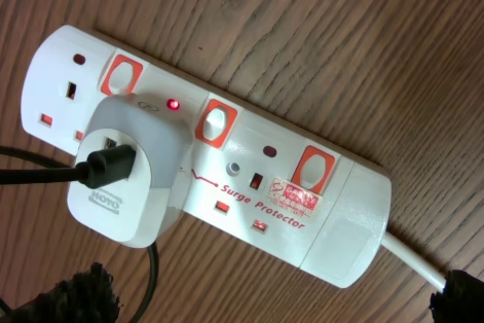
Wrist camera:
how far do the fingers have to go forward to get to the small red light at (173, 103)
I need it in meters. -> approximately 0.094 m
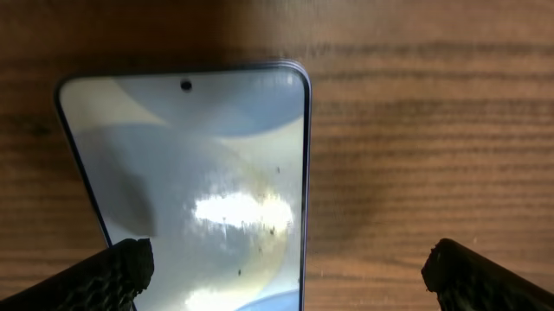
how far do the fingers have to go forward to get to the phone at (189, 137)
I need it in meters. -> approximately 0.017 m
